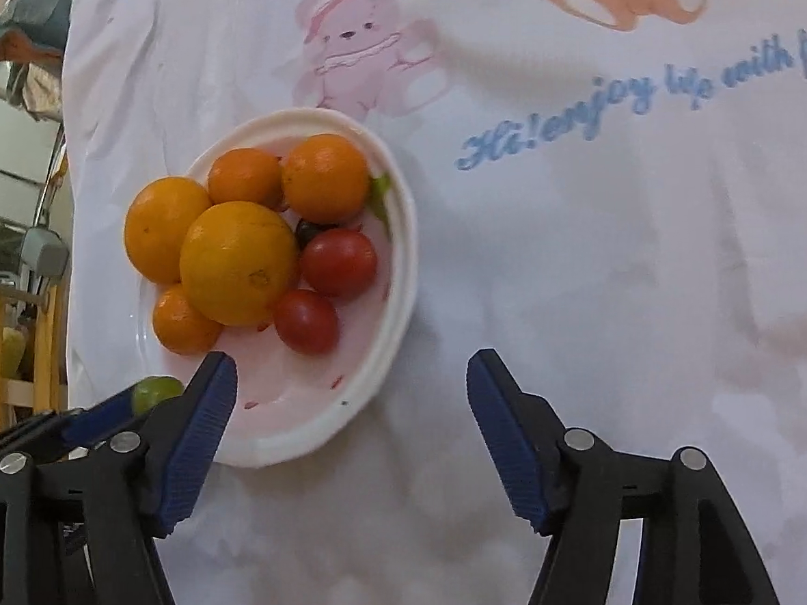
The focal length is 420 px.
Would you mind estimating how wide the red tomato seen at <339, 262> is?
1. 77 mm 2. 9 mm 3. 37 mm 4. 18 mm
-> 3
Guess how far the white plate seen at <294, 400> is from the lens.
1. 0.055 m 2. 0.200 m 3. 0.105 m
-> 2
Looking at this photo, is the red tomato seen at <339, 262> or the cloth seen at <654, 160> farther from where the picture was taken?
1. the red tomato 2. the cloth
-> 1
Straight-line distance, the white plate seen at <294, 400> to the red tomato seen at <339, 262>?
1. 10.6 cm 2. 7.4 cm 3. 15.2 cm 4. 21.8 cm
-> 2
